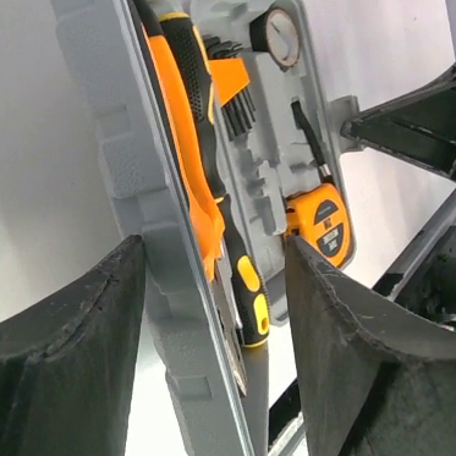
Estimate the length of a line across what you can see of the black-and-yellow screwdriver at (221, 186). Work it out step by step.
Physical span ≈ 14.4 cm
Opposite edges: (177, 13), (261, 344)
Apparent span = sqrt((261 - 177)^2 + (344 - 13)^2) = 341 px
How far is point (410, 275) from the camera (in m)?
0.487
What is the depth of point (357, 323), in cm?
8.0
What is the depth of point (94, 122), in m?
0.137
